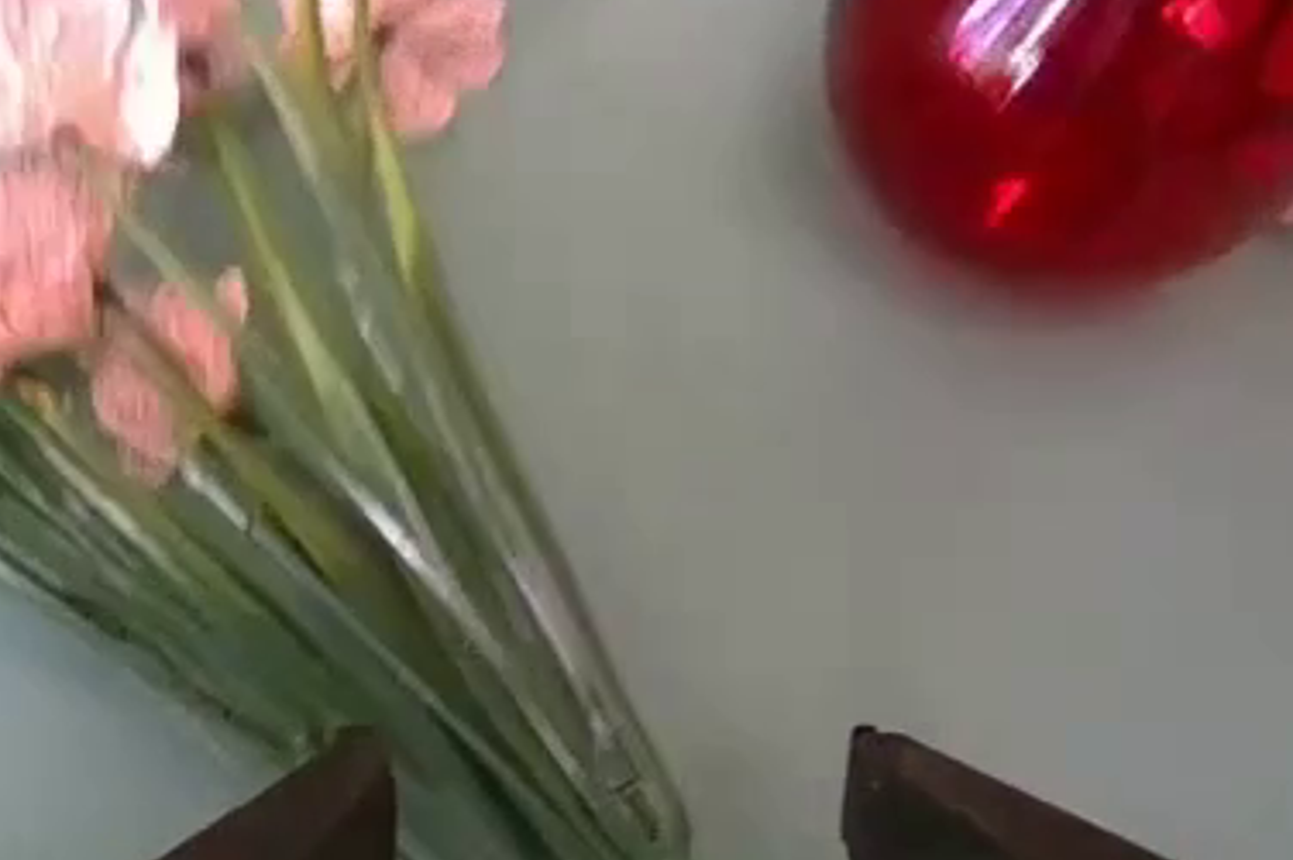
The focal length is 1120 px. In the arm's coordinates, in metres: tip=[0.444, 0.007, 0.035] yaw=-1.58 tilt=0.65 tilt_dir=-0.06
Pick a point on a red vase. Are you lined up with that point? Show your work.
Red vase: at (1091, 101)
Spot straight below the gripper: (599, 807)
Error right in the image ≈ 0.055 m
Error up in the image ≈ 0.077 m
Image right, in the arm's axes = (cos(yaw), sin(yaw)) = (cos(-1.58), sin(-1.58)) = (-0.009, -1.000)
Image up, in the arm's axes = (-sin(yaw), cos(yaw)) = (1.000, -0.009)
Move = error right × image right + error up × image up = 0.055 × (-0.009, -1.000) + 0.077 × (1.000, -0.009) = (0.077, -0.056) m
New position = tip + move = (0.444, 0.007) + (0.077, -0.056) = (0.521, -0.049) m
Distance to move = √(0.077² + (-0.056)²) = 0.095 m
Lined up (within 0.02 m)? 0.095 ≥ 0.02, so no
